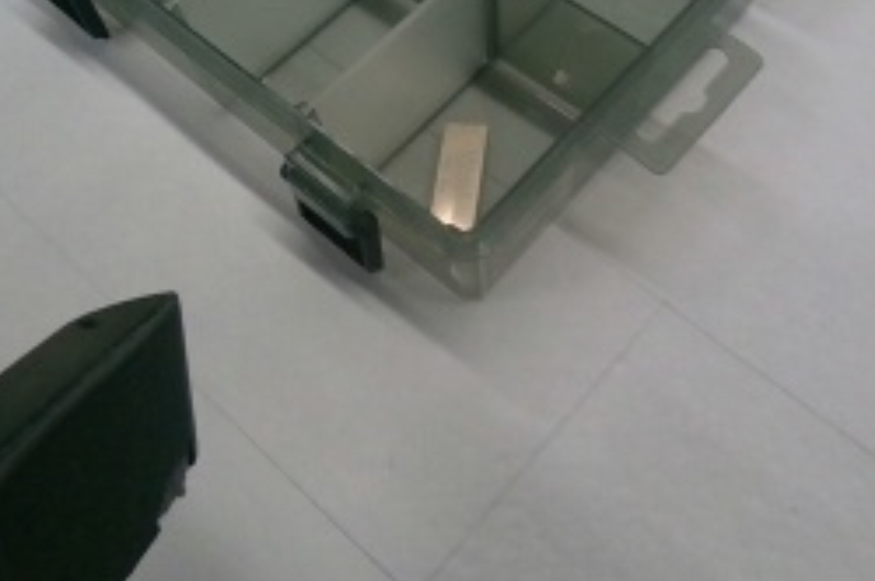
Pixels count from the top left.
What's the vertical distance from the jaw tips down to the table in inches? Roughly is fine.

3

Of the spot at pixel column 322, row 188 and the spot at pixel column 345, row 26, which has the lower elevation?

spot at pixel column 345, row 26

